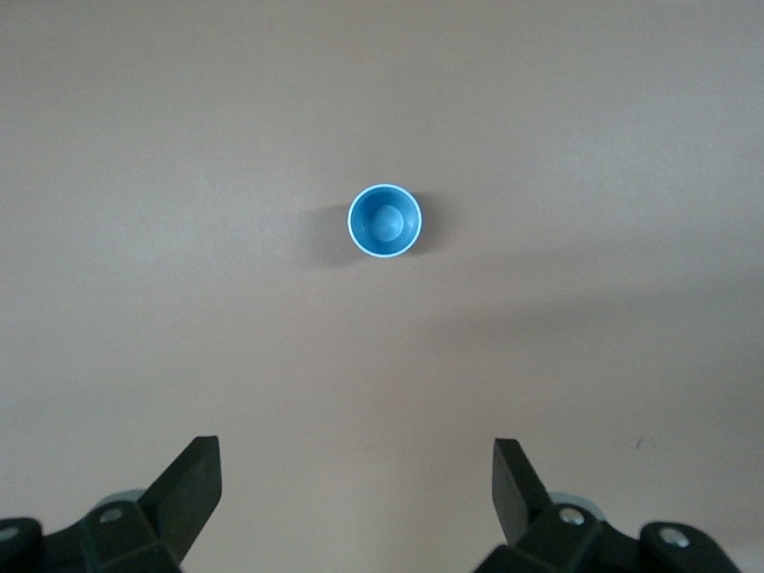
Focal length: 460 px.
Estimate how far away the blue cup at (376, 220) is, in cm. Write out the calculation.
Actual span ≈ 8.6 cm
Edge pixels: (347, 220), (421, 220)
Span in pixels = 421 − 347 = 74 px
Depth = focal length × actual span ÷ span in pixels = 460 × 8.6 ÷ 74 = 53.5 cm
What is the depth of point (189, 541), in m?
0.128
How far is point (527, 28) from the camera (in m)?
0.573
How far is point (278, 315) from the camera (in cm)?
61.0
